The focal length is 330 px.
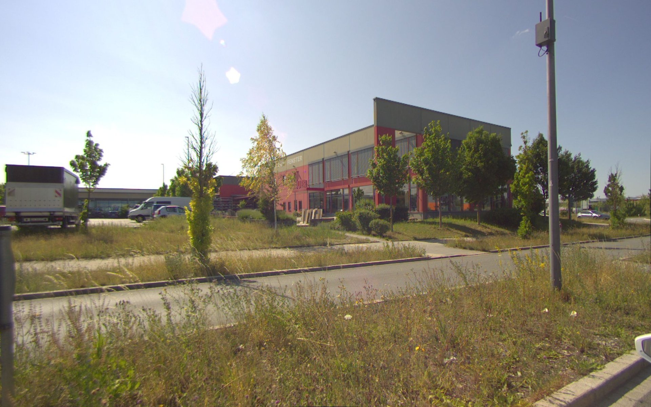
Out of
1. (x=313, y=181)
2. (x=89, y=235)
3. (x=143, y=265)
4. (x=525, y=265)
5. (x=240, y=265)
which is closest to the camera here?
(x=525, y=265)

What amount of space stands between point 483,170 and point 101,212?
68348 mm

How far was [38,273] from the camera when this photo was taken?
7.99m

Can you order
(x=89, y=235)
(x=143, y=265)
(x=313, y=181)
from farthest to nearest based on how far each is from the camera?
(x=313, y=181), (x=89, y=235), (x=143, y=265)

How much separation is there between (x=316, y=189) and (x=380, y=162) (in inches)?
1249

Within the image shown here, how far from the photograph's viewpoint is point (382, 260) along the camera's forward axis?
1110 centimetres

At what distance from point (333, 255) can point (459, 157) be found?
54.8 feet

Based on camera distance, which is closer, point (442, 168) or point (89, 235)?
point (89, 235)

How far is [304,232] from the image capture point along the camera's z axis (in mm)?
20539

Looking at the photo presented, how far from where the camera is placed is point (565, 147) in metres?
40.7

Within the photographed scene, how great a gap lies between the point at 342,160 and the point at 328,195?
585cm

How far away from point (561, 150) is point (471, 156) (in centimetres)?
2214

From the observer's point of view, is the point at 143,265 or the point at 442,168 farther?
the point at 442,168

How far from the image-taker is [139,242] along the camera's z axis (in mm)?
12790

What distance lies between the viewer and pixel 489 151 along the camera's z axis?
26.7 metres

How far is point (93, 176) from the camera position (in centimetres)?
1771

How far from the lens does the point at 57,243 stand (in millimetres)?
12257

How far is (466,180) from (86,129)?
27.5 metres

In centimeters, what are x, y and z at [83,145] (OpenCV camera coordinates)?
(-1262, -301, 1725)

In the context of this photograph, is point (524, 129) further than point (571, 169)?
No

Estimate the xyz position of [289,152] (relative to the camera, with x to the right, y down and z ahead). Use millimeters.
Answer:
(-7157, -9358, 61272)

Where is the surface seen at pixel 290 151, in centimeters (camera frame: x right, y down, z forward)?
(-671, -940, 6039)

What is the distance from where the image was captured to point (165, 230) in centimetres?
1691
